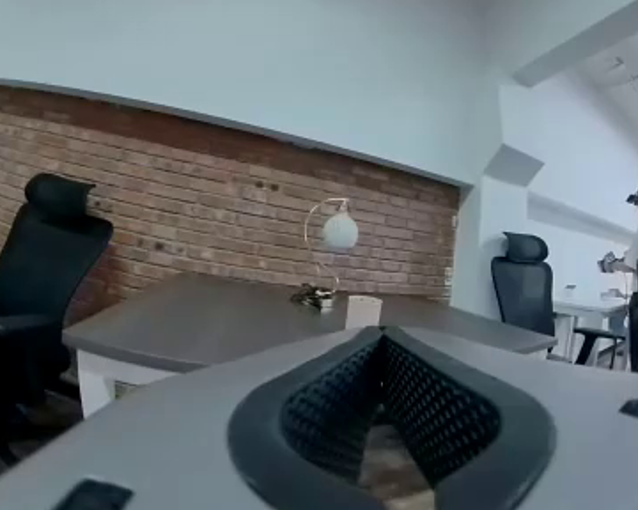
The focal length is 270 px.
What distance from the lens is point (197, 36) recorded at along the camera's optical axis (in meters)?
1.00

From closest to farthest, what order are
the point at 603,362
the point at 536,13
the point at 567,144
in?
the point at 536,13 → the point at 567,144 → the point at 603,362

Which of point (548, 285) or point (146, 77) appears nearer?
point (146, 77)

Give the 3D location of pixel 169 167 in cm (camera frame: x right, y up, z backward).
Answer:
(-71.2, 37.2, -116.8)

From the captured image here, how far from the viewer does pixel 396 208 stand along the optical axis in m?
1.39

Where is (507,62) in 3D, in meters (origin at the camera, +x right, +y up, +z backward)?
(1.157, 1.177, -1.110)

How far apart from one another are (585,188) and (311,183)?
91.88 inches

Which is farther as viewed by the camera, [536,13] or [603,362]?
[603,362]

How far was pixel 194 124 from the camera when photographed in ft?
3.83

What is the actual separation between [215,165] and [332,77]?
71.8 centimetres

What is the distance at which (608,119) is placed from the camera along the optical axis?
1683mm

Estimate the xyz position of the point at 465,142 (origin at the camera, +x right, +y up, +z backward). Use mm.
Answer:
(849, 642, -1309)

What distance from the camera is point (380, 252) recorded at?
1.39m

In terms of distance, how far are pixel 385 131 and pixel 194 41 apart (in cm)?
105.8

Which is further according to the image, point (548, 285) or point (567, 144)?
point (567, 144)

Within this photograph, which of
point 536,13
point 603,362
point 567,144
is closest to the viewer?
point 536,13

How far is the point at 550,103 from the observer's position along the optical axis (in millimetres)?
1437

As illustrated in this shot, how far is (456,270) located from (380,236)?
20.56 inches

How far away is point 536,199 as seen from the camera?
1457 mm

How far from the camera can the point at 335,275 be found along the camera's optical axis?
4.426 ft

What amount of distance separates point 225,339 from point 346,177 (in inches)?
38.52

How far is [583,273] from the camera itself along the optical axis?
5.692ft

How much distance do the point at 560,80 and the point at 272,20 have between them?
2.59 metres
